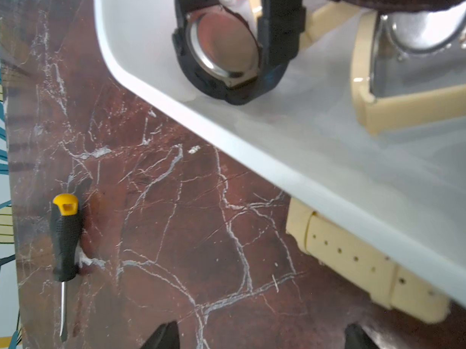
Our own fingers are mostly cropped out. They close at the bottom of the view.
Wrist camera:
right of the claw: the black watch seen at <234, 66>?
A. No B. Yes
A.

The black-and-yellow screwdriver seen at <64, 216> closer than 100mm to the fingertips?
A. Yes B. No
B.

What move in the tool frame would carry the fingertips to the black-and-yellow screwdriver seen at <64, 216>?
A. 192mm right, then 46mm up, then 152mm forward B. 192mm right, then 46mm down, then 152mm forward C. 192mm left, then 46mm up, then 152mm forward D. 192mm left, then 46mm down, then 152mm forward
D.

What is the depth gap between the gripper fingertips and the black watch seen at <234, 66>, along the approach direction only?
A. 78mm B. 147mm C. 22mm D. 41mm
A.

